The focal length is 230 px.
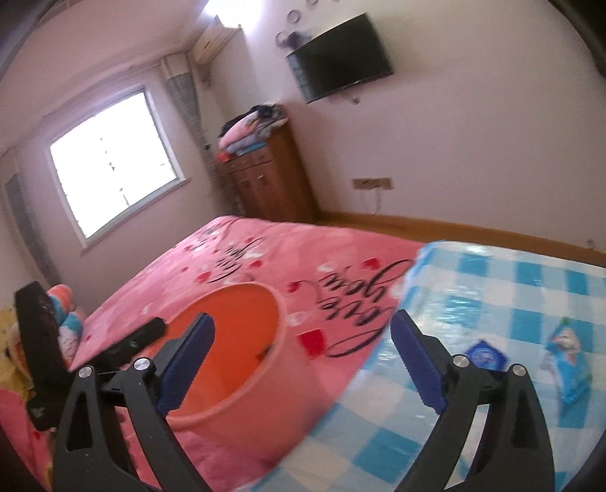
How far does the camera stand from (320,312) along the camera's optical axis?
54.0cm

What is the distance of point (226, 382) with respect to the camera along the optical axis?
0.328m

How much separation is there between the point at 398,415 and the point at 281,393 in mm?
141

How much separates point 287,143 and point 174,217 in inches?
59.14

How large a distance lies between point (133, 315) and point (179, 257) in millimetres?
491

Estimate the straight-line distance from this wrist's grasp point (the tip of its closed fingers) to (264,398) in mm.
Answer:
106

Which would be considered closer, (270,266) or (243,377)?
(243,377)

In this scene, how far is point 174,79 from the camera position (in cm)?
178.4

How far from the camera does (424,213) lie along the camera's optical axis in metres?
1.436

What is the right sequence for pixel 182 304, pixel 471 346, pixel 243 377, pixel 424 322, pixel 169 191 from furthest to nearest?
pixel 169 191, pixel 182 304, pixel 243 377, pixel 424 322, pixel 471 346

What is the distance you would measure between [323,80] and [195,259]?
136.1 cm

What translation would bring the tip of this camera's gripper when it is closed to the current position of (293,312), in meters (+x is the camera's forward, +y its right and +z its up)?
(0.442, -0.029, -0.118)

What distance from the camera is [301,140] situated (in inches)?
72.14

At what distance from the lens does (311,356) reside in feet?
1.457

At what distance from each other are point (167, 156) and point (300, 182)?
5.361 feet

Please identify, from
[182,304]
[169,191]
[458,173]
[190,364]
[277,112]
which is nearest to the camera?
[190,364]

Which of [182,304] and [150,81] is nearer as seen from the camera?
[182,304]

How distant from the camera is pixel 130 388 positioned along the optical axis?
50 millimetres

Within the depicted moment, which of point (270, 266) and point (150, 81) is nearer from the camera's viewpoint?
point (270, 266)

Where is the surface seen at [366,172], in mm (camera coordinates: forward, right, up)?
(1588, 448, 573)

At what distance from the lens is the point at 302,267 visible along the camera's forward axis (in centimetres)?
71.6

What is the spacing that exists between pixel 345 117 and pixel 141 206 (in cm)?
217.5

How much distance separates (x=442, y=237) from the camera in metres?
1.344

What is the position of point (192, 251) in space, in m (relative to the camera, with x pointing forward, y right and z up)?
(1.243, -0.653, -0.006)

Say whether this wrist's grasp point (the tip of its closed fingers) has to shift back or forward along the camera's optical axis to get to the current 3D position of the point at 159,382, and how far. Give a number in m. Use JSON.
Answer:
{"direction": "back", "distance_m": 0.068}

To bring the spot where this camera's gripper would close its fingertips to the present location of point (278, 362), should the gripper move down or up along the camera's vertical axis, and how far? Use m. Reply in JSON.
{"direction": "down", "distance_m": 0.060}

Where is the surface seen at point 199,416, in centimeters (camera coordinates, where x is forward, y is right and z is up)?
(13.8, -8.4, -13.3)
